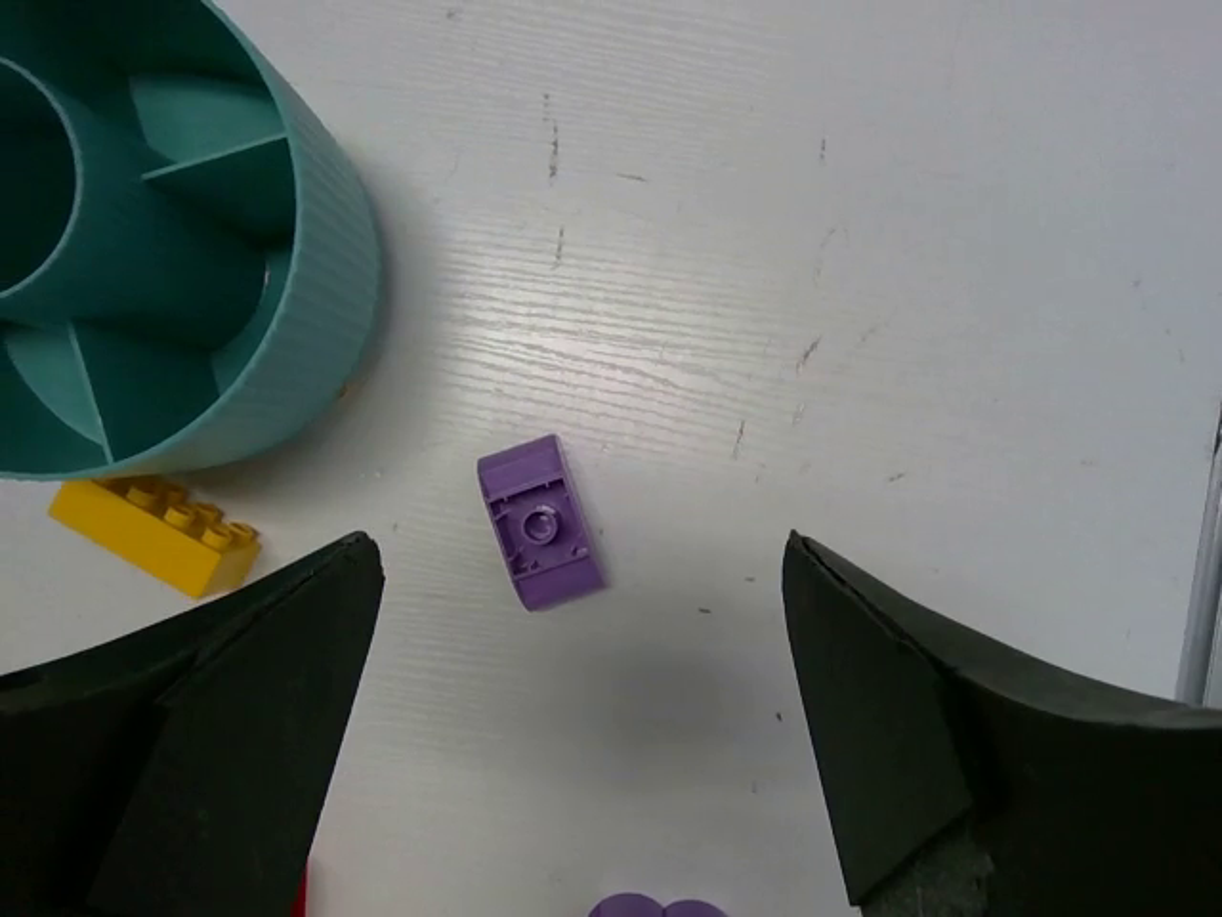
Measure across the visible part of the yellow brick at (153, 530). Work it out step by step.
Real span ≈ 3.5 cm
Edge pixels: (133, 566), (179, 486)
Span in pixels = √((179 − 133)² + (566 − 486)²) = 92 px
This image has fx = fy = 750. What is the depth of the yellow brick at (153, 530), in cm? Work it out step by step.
Distance = focal length × real span / span in pixels = 750 × 3.5 / 92 = 28.5 cm
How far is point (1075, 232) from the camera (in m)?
0.292
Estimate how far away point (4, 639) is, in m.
0.301
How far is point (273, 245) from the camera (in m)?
0.281
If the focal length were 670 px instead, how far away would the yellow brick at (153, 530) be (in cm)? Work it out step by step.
Distance = focal length × real span / span in pixels = 670 × 3.5 / 92 = 25.5 cm
